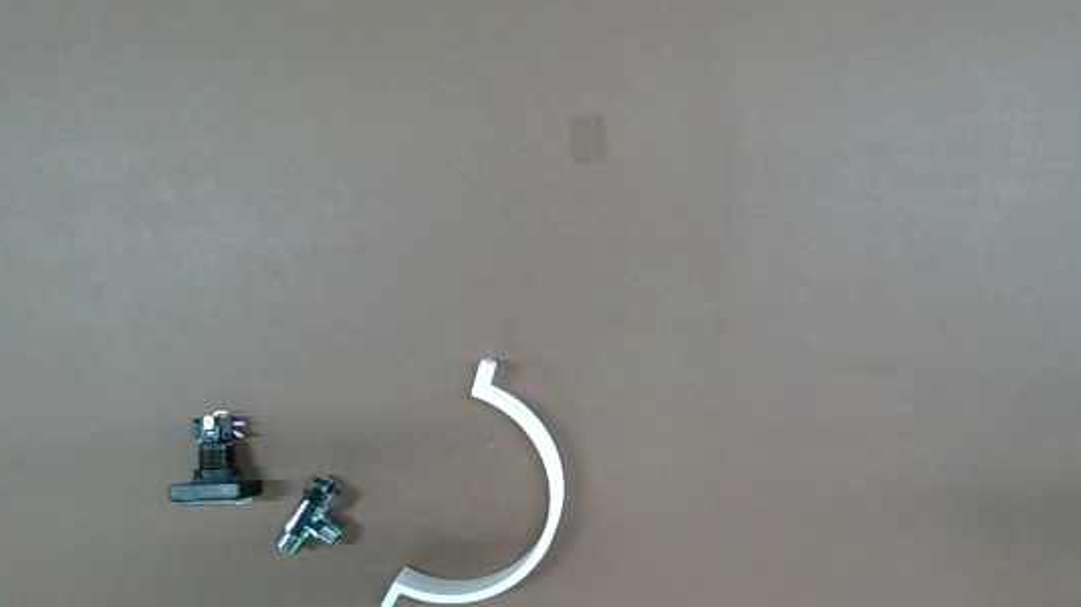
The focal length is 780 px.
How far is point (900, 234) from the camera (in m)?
0.54
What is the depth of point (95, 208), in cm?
54.5
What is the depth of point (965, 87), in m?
0.52
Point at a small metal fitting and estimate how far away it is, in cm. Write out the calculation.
Position in the image: (307, 525)
Edges: (297, 509), (340, 535)
Size in pixels = sqrt((340 - 297)**2 + (535 - 509)**2) = 50 px
Real size ~ 3.5 cm
Distance = focal length * real size / size in pixels = 780 * 3.5 / 50 = 54.6 cm
